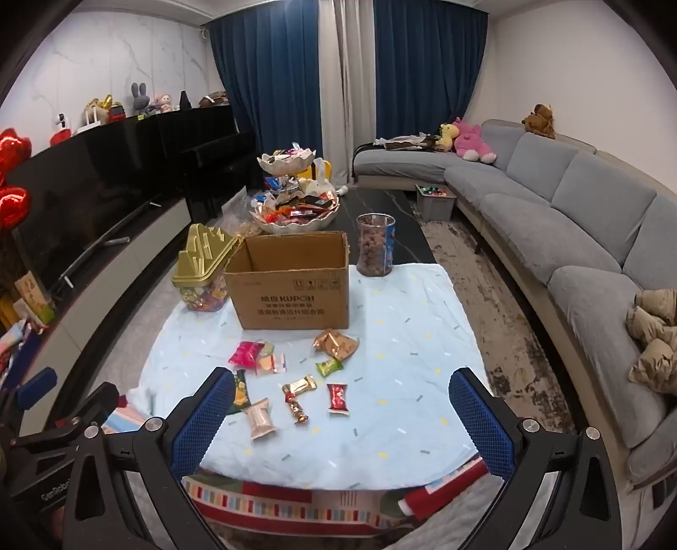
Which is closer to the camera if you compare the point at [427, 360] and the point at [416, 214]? The point at [427, 360]
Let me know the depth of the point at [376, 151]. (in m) 2.06 metres
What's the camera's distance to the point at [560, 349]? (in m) 0.71 metres
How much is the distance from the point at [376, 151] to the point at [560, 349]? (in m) 2.05 metres
